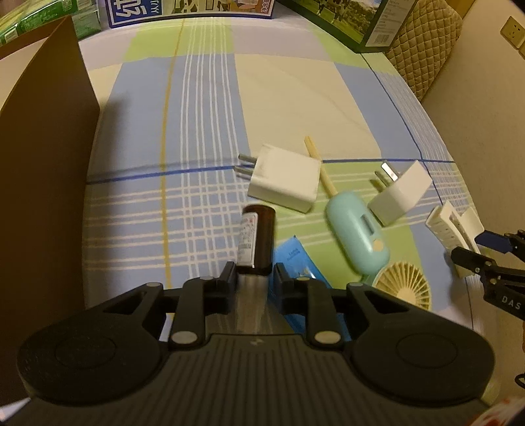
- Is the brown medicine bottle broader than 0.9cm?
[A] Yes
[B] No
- A
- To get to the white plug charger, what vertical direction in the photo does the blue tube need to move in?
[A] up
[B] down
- A
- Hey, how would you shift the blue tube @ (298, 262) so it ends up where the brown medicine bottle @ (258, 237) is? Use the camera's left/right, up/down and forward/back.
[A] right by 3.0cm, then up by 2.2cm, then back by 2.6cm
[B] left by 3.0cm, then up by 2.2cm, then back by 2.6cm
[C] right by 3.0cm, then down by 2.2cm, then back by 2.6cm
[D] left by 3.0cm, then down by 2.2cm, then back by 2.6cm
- B
